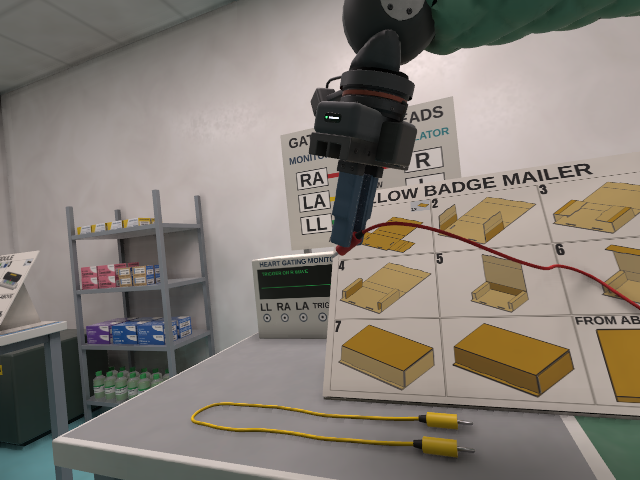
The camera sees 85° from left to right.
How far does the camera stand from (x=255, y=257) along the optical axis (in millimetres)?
2294

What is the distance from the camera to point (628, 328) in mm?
350

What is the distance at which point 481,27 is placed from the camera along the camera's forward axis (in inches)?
11.73

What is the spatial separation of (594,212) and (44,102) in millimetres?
3919

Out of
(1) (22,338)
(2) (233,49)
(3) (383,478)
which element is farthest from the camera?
(2) (233,49)

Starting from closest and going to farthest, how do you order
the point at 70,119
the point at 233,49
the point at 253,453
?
1. the point at 253,453
2. the point at 233,49
3. the point at 70,119

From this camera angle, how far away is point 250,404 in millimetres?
423

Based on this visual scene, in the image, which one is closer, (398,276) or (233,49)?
(398,276)

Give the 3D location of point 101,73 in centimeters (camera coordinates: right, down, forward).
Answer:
(-173.3, -132.1, 275.0)

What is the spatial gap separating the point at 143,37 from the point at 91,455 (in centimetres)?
301.3

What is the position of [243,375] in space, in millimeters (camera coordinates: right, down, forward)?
(-118, 209, 533)

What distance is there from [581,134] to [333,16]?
1.489m

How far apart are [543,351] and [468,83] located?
5.939 feet

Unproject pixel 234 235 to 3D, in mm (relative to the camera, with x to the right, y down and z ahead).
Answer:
(-579, -30, 2348)

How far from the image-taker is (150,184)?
8.526 ft

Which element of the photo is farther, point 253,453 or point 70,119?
point 70,119

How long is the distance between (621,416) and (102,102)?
339.4 cm

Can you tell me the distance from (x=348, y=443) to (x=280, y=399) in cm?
13.4

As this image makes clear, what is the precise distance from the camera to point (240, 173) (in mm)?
2319

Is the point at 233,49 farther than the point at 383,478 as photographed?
Yes

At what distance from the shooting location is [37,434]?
211.3 centimetres

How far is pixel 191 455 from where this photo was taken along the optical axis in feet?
1.091

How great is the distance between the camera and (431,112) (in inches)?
30.18
